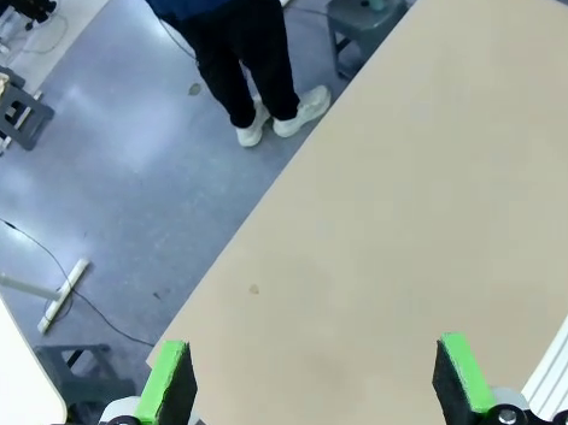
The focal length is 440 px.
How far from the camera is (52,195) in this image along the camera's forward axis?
245.5cm

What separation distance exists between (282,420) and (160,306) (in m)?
1.335

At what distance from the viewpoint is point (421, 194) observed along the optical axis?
0.768 m

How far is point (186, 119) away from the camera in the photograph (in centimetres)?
225.7

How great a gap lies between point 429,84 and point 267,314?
1.846ft

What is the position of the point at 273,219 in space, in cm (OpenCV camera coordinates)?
(-2.1, 1.4, 84.9)

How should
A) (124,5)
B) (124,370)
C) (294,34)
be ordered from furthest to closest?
(124,5) → (294,34) → (124,370)

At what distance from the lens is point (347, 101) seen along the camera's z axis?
89.3cm

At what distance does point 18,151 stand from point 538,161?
3.211 meters

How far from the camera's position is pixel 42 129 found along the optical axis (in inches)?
108.59

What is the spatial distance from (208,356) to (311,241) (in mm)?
296

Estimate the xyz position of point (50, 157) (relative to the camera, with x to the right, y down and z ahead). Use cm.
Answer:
(-155.0, -37.5, 260.3)

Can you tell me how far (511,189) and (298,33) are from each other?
180.6cm

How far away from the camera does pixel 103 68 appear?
2743 mm

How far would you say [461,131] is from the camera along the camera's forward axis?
784 millimetres

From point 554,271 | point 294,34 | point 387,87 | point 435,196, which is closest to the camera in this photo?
point 554,271

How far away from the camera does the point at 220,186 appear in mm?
2030

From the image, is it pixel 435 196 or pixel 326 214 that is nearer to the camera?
pixel 435 196

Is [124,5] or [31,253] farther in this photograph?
[124,5]

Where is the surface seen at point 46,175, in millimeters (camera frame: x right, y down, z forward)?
(-1542, -251, 2550)

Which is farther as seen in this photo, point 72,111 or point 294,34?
point 72,111

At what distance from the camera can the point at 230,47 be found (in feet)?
4.677

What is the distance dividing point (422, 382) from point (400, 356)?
5.7 centimetres
